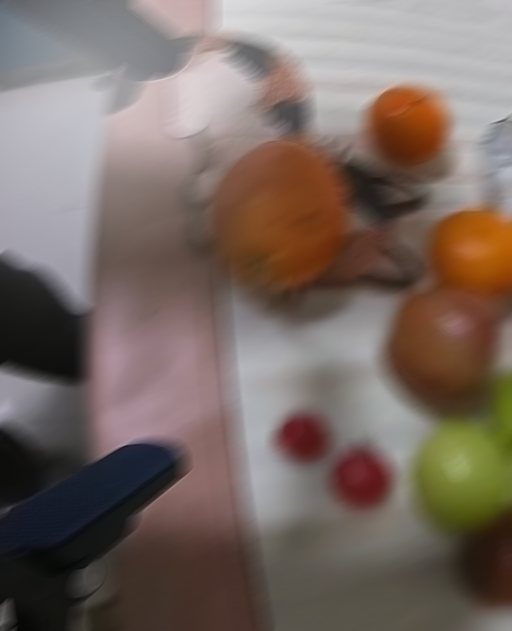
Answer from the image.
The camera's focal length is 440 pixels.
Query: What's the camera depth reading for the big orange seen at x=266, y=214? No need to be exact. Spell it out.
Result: twenty-five centimetres
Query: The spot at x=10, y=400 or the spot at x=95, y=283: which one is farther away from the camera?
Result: the spot at x=10, y=400
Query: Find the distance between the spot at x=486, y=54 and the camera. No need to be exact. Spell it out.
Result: forty-one centimetres
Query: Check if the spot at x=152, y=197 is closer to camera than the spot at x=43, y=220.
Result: yes
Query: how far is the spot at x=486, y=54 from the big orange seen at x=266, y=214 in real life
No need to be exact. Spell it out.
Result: thirty-nine centimetres
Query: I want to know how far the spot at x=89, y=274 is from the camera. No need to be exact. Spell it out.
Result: twenty-eight centimetres
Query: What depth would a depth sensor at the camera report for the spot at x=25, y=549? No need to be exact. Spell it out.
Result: seven centimetres
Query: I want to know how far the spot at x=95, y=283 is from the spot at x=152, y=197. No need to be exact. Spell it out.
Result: seven centimetres
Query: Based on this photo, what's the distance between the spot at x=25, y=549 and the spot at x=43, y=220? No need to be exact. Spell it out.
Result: one hundred thirty centimetres
